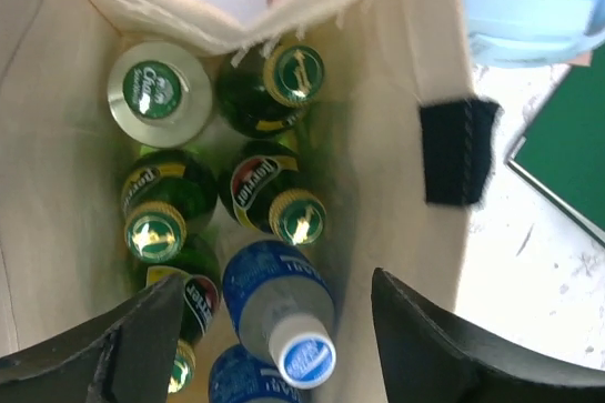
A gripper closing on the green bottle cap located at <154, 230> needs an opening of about 2.8 cm.
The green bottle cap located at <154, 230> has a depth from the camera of 20.1 cm.
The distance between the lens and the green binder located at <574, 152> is 42.5 cm.
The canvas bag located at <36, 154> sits 16.4 cm from the camera.
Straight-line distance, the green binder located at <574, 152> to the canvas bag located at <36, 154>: 46.6 cm.
